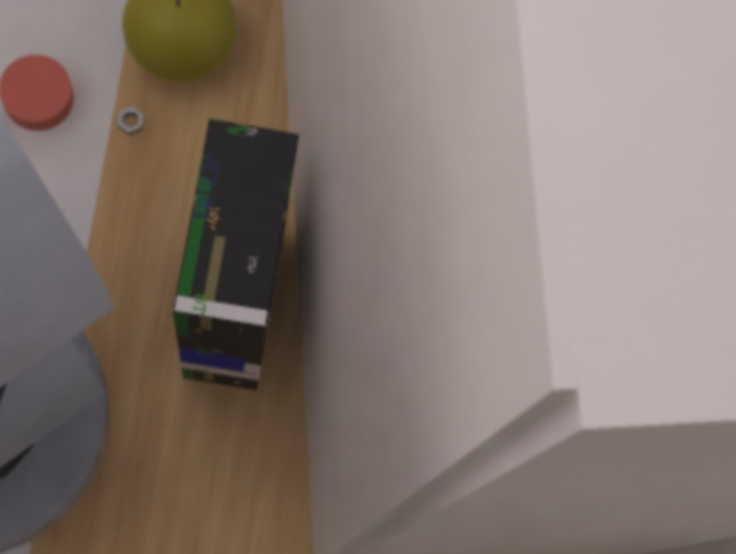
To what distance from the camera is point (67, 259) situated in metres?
0.270

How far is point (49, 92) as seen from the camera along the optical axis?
32.47 inches

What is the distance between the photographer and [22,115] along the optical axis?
82.0 cm

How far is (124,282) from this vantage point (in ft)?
2.695

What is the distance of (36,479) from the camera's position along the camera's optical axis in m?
0.760

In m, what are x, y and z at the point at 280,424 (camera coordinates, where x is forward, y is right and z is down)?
(0.812, -0.046, 0.077)

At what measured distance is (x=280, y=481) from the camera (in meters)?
0.805

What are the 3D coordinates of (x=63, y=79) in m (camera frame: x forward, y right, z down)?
(0.827, -0.163, -0.105)

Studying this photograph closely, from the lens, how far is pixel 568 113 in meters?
0.231

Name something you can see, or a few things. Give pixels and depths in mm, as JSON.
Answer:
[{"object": "cap", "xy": [36, 92], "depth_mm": 824}, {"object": "box", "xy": [233, 253], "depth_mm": 652}]

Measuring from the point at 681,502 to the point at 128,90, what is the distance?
52.0 centimetres

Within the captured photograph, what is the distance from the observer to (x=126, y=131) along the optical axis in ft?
2.741
